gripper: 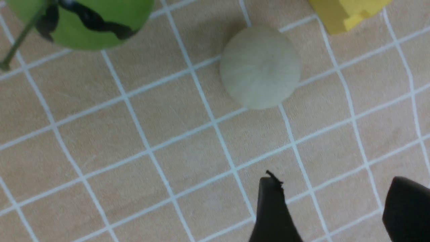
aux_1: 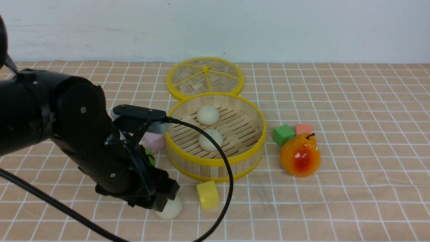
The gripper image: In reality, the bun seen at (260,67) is 0.06 m wide.
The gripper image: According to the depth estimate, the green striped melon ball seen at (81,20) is 0.13 m from the camera.
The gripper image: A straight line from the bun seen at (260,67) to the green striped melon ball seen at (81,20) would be 0.11 m long.
